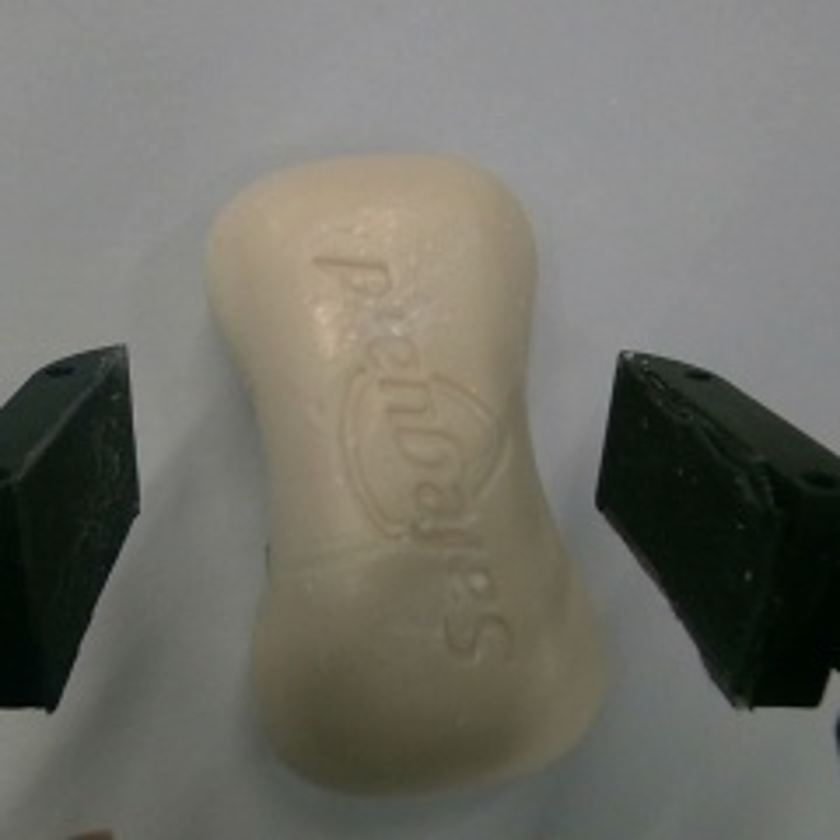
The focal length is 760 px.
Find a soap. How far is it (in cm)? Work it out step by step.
Location: (428, 666)
Edges: (341, 158), (446, 786)
Apparent span = √((446 - 341)² + (786 - 158)²) = 637 px
True span ≈ 9.1 cm
Distance = focal length · true span / apparent span = 760 · 9.1 / 637 = 10.9 cm
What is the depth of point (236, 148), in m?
0.14
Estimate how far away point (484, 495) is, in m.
0.10
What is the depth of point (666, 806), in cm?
12.7
